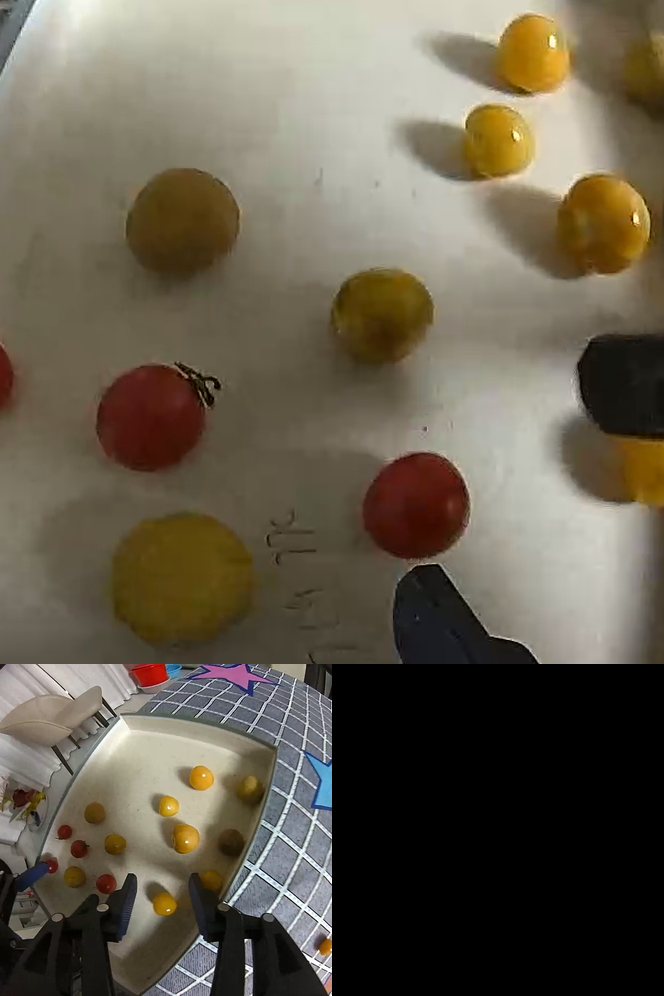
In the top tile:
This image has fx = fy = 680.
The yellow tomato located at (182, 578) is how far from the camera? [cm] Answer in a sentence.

The yellow tomato located at (182, 578) sits about 11.4 cm away.

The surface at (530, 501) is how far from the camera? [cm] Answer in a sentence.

The surface at (530, 501) sits about 14.7 cm away.

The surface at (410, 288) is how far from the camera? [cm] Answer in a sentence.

The surface at (410, 288) sits about 14.4 cm away.

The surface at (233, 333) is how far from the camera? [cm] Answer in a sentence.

The surface at (233, 333) sits about 15.4 cm away.

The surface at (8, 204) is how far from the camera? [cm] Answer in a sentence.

The surface at (8, 204) sits about 15.7 cm away.

